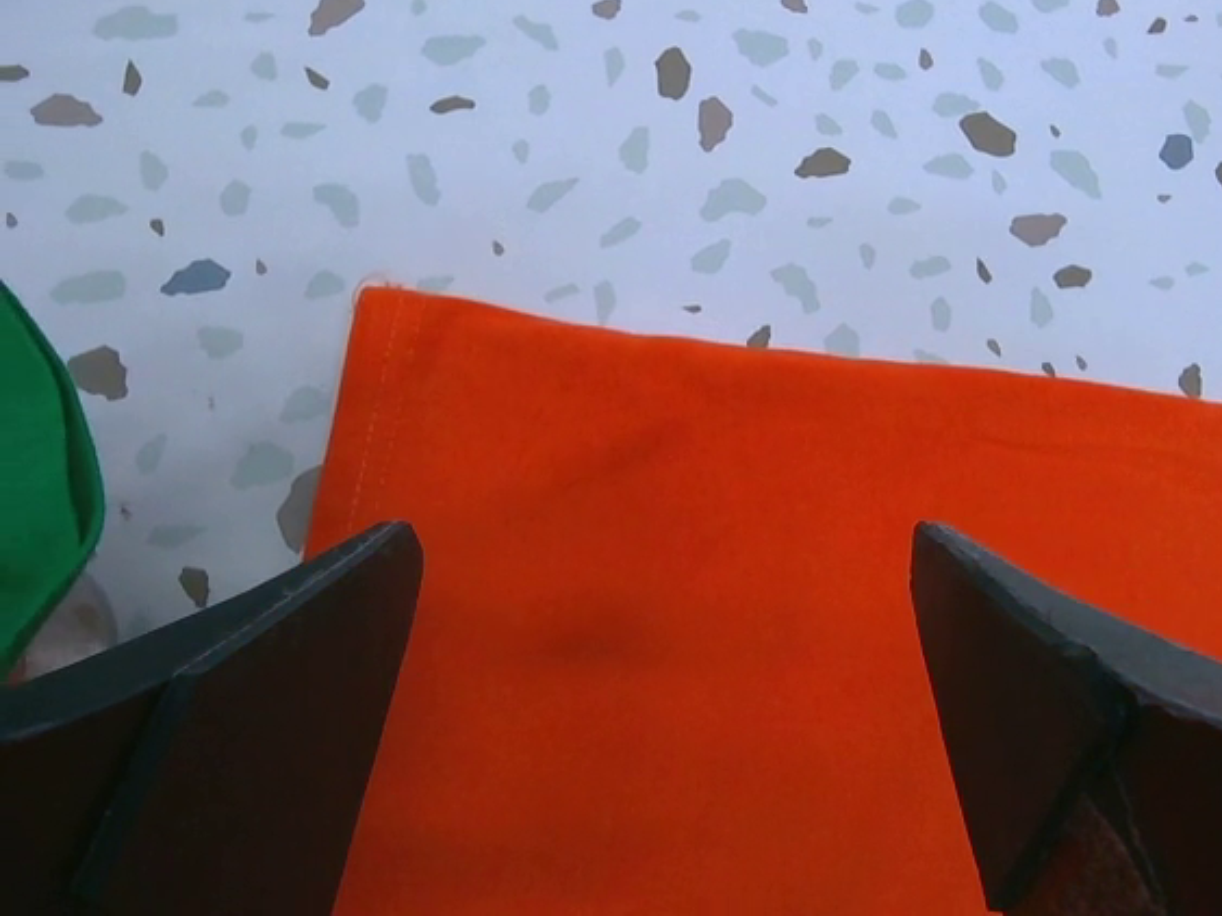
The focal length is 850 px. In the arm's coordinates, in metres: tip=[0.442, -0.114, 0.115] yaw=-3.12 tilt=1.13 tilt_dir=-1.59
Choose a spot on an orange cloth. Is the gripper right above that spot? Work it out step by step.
Orange cloth: pixel (663, 708)
Where the gripper would land: (647, 583)
Offset right in the picture: about 0.004 m
Offset up in the picture: about -0.035 m
Picture right, in the arm's axes = (cos(yaw), sin(yaw)) = (cos(-3.12), sin(-3.12)) = (-1.000, -0.022)
Picture up, in the arm's axes = (-sin(yaw), cos(yaw)) = (0.022, -1.000)
Move = offset right * picture right + offset up * picture up = 0.004 * (-1.000, -0.022) + (-0.035) * (0.022, -1.000) = (-0.005, 0.035) m
New position = tip + move = (0.442, -0.114) + (-0.005, 0.035) = (0.437, -0.079) m
Distance to move = sqrt((-0.005)^2 + 0.035^2) = 0.035 m
Lined up (within 0.02 m)? 0.035 >= 0.02, so no
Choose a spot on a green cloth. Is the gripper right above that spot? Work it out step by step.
Green cloth: pixel (51, 476)
Where the gripper would land: (647, 583)
Offset right in the picture: about -0.109 m
Offset up in the picture: about 0.010 m
Picture right, in the arm's axes = (cos(yaw), sin(yaw)) = (cos(-3.12), sin(-3.12)) = (-1.000, -0.022)
Picture up, in the arm's axes = (-sin(yaw), cos(yaw)) = (0.022, -1.000)
Move = offset right * picture right + offset up * picture up = -0.109 * (-1.000, -0.022) + 0.010 * (0.022, -1.000) = (0.109, -0.008) m
New position = tip + move = (0.442, -0.114) + (0.109, -0.008) = (0.551, -0.122) m
Distance to move = sqrt(0.109^2 + (-0.008)^2) = 0.109 m
Lined up (within 0.02 m)? 0.109 >= 0.02, so no
